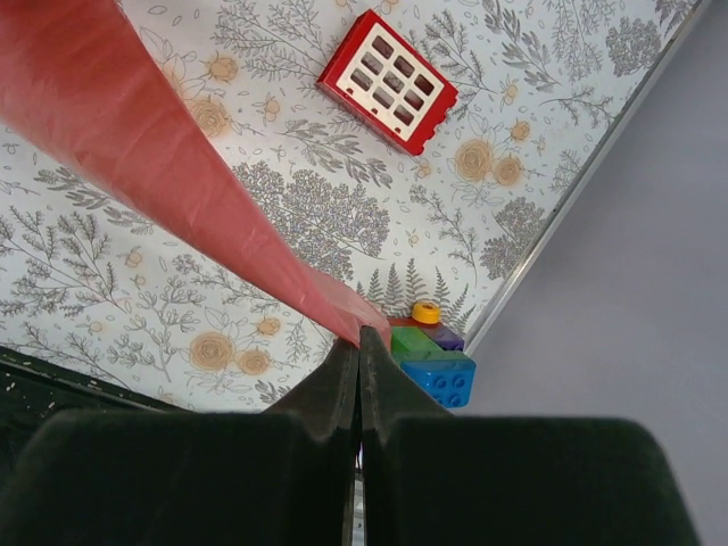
### Edge to edge, how wide is the white grid (cm)? A rough figure will do. Say it as you would aloud.
Seven centimetres

### will need to grip the red square toy, how wide is it
Report lengths in cm. A rough figure will do. Say it as you would aloud.
Six centimetres

### How long does the red square toy measure from end to end (cm)? A rough figure will do. Say it as you would aloud.
Ten centimetres

